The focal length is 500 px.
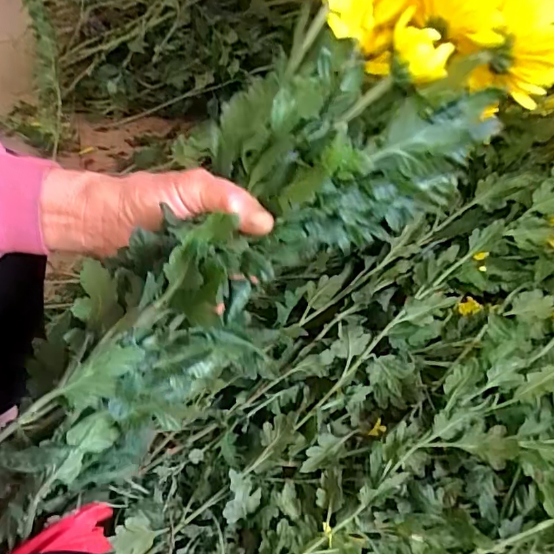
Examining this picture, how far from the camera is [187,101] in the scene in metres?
1.078

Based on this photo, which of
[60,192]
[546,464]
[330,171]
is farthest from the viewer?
[546,464]

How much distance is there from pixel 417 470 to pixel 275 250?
1.235ft

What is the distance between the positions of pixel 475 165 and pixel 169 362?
18.69 inches

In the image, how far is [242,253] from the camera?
30.9cm

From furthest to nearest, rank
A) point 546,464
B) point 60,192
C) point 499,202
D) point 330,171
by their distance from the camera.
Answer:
point 499,202 > point 546,464 > point 60,192 > point 330,171

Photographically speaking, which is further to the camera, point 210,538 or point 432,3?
point 210,538

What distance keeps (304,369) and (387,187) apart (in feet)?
1.021

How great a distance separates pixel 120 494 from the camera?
1.794ft

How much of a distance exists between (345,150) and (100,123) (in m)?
1.001

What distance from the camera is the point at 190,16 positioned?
994mm

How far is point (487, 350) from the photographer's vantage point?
57.4cm

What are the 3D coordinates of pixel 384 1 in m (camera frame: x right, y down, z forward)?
(0.068, -0.173, 0.350)

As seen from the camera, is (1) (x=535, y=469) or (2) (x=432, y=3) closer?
(2) (x=432, y=3)

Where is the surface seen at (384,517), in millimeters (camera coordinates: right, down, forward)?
(122, 274, 542)

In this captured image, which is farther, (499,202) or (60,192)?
(499,202)

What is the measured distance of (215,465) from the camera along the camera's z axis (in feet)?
1.867

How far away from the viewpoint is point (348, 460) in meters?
0.564

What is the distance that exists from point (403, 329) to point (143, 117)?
31.34 inches

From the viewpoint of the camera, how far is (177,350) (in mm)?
345

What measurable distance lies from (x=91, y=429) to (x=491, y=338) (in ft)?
1.493

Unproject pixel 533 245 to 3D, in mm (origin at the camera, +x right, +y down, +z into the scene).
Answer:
(303, -33, 616)

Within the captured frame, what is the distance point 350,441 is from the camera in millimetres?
576
